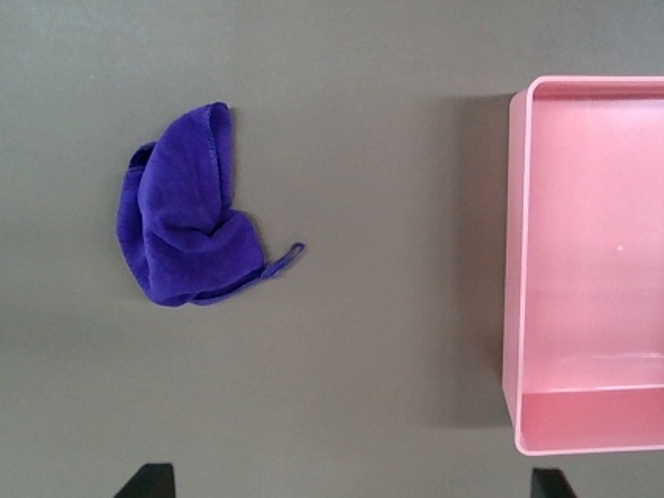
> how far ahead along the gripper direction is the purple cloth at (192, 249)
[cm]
34.7 centimeters.
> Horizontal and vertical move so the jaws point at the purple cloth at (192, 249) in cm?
15.8 centimeters left, 2.9 centimeters up.
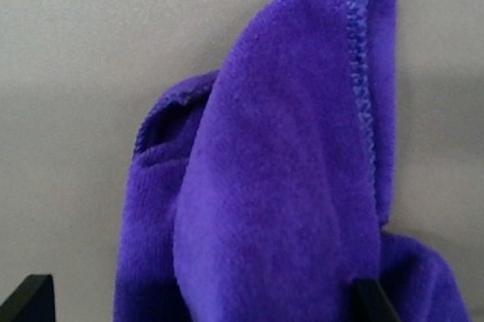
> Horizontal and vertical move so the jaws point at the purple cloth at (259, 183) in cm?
1.5 centimeters right, 4.4 centimeters up.
